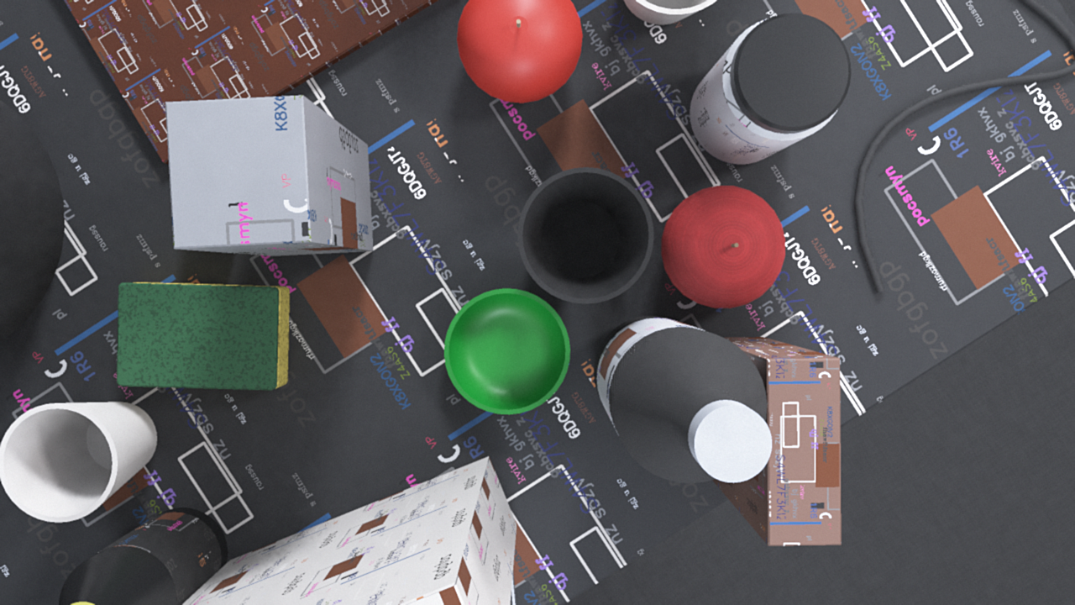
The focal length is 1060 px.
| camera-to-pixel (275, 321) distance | 0.675m. |
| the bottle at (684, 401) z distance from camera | 0.463m. |
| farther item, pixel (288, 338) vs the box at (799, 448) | Pixel (288, 338). |
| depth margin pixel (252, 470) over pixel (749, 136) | 0.121m. |
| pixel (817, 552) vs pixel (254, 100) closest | Pixel (254, 100). |
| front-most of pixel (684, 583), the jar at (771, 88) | The jar at (771, 88). |
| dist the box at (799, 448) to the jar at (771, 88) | 0.187m. |
